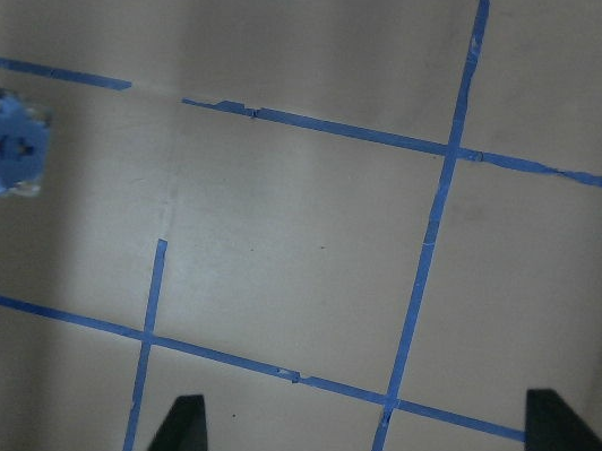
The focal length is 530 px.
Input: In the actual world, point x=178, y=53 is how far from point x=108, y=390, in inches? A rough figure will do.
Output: 14 in
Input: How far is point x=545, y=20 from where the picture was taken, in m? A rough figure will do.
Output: 0.43 m
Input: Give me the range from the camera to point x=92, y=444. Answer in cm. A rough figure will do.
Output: 56 cm
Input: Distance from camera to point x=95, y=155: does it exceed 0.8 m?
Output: no
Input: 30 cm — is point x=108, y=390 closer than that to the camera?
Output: no
